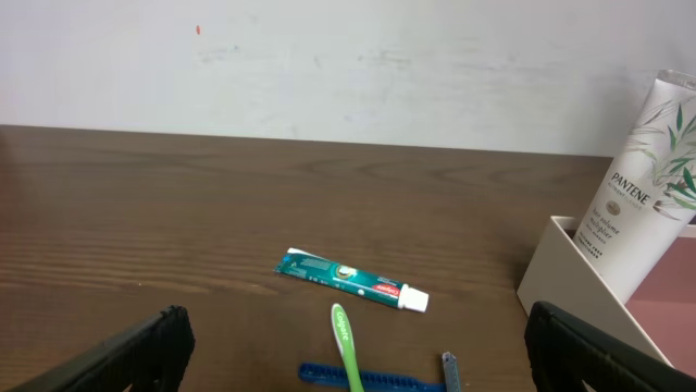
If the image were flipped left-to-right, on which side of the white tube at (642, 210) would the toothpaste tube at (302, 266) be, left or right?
right
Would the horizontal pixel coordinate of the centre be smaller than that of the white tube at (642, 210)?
yes
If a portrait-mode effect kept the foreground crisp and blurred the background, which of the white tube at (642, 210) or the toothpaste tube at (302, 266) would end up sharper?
the white tube
